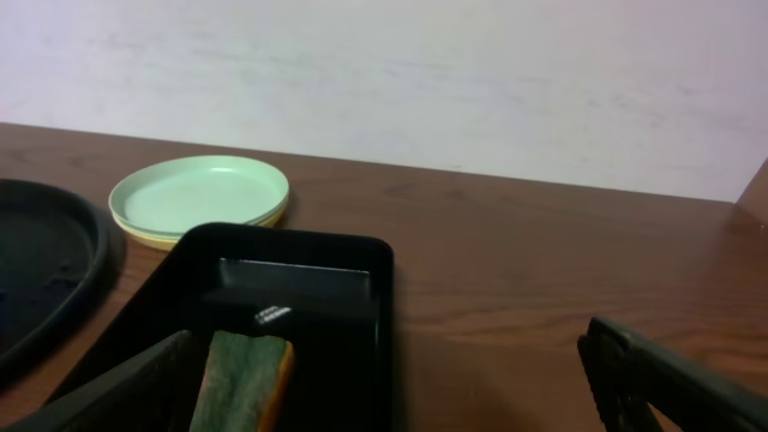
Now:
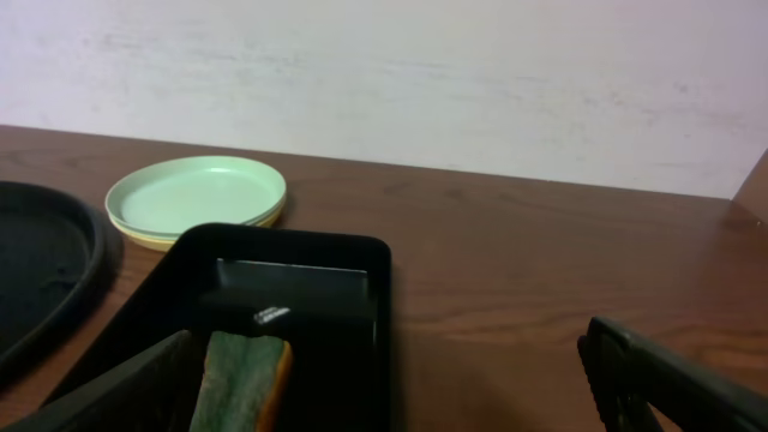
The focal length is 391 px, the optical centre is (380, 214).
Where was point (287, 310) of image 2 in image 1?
[288, 310]
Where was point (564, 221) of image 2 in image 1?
[567, 223]
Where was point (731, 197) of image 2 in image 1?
[734, 200]
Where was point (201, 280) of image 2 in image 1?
[203, 279]
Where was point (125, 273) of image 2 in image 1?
[128, 271]
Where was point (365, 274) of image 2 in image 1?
[367, 274]
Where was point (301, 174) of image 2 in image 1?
[305, 174]
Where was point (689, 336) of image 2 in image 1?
[692, 340]
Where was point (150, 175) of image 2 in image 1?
[153, 174]
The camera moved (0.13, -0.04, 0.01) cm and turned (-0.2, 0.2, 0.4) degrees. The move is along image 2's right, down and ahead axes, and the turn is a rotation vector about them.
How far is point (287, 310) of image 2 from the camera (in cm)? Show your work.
Same point in image 1: (288, 310)
Lens distortion: small
Without the rotation = (288, 310) rotated by (0.2, -0.2, -0.4) degrees = (287, 309)
Disparity in y = 309 - 310 = -1 px, too small to triangulate
Estimated depth ≈ 32.6 cm
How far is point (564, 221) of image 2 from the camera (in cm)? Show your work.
Same point in image 1: (567, 223)
Lens distortion: small
Without the rotation = (567, 223) rotated by (0.2, -0.2, -0.4) degrees = (565, 220)
Disparity in x = 565 - 564 = 1 px, too small to triangulate
Estimated depth ≈ 51.7 cm
